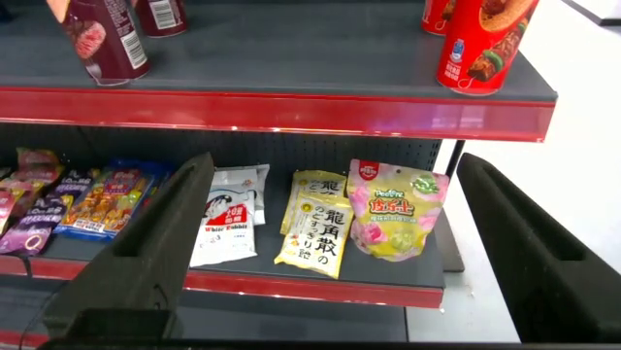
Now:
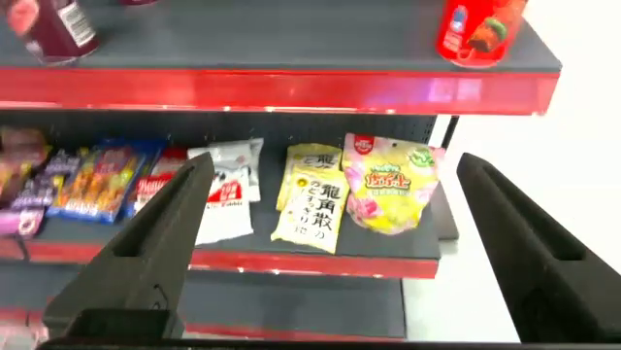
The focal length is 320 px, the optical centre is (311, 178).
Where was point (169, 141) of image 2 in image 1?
[178, 165]
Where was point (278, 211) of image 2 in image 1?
[283, 235]
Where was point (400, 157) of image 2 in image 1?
[404, 183]
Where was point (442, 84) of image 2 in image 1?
[444, 109]
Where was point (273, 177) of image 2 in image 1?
[278, 203]
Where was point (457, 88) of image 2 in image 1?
[458, 114]
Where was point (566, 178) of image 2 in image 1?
[573, 212]
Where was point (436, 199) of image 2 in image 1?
[440, 228]
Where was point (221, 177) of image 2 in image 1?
[227, 200]
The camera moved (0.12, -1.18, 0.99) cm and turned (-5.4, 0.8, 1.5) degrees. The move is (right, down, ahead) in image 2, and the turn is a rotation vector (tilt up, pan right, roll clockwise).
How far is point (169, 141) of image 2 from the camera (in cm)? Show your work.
In image 1: (178, 165)
Lens distortion: small
Without the rotation = (178, 165) rotated by (5.4, -0.8, -1.5) degrees = (171, 138)
Shift in y = 138 − 141 = -3 px, too small to triangulate
Depth by eye ≈ 83.1 cm
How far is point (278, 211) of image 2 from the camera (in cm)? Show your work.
In image 1: (283, 235)
Lens distortion: small
Without the rotation = (283, 235) rotated by (5.4, -0.8, -1.5) degrees = (280, 205)
Shift in y = 205 − 211 = -6 px, too small to triangulate
Depth by eye ≈ 69.6 cm
